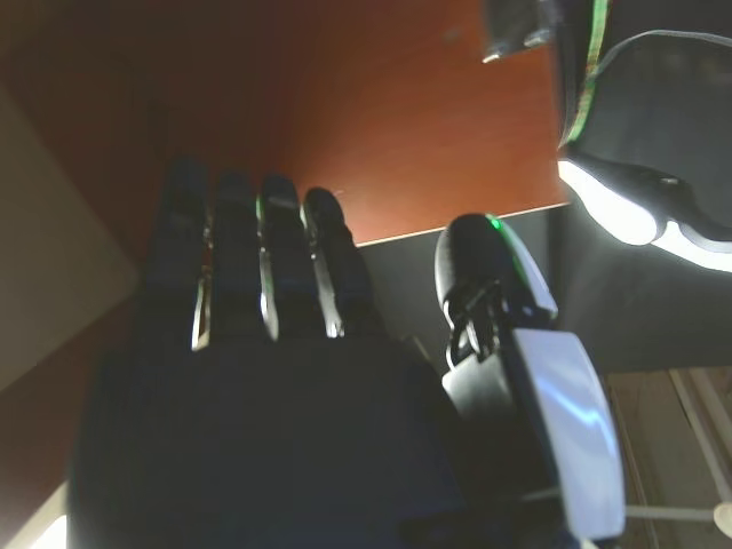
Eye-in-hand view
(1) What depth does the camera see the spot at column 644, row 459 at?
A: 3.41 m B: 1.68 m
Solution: B
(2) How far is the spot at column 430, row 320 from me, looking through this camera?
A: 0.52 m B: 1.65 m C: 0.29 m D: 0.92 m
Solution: D
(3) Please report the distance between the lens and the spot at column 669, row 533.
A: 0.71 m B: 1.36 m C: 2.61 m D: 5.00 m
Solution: B
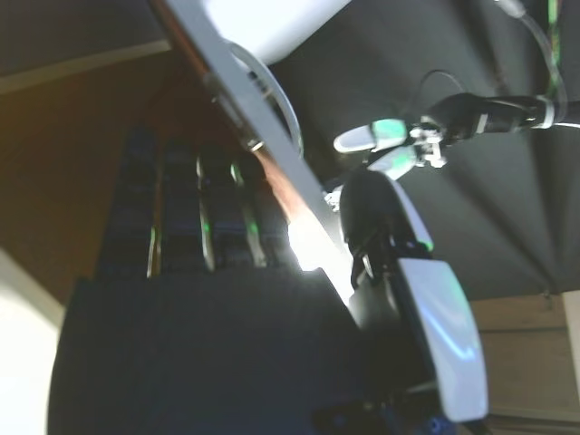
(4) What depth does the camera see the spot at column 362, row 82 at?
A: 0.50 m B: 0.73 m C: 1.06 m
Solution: B
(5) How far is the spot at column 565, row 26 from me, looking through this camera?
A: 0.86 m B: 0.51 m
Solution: B
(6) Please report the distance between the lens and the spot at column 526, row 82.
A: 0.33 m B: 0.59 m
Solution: B
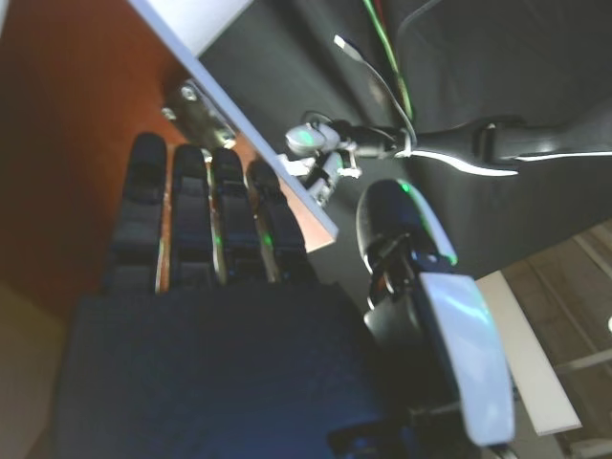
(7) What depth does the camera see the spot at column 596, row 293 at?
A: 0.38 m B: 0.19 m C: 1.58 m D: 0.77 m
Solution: C
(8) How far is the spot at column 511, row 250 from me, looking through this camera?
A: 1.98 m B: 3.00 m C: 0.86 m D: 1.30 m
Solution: C
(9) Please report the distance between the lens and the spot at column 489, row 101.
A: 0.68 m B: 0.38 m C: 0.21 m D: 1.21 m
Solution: A
